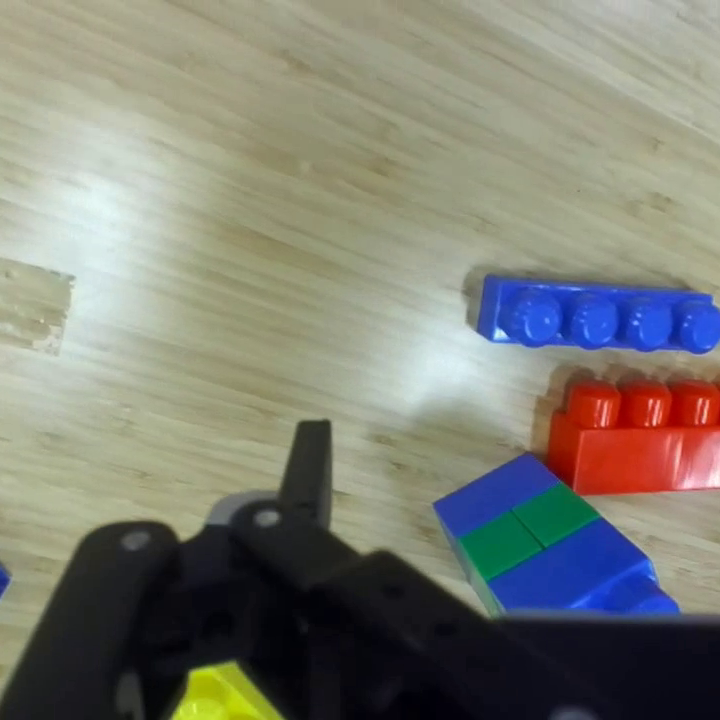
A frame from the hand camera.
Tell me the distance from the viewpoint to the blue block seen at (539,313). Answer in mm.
351 mm
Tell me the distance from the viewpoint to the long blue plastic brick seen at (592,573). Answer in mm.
316 mm
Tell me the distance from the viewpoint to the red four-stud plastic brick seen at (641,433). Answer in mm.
397 mm
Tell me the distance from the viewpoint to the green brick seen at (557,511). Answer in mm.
360 mm
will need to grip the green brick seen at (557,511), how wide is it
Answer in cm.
3.2 cm
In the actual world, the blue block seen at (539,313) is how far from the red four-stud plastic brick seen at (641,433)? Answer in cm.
10.0 cm
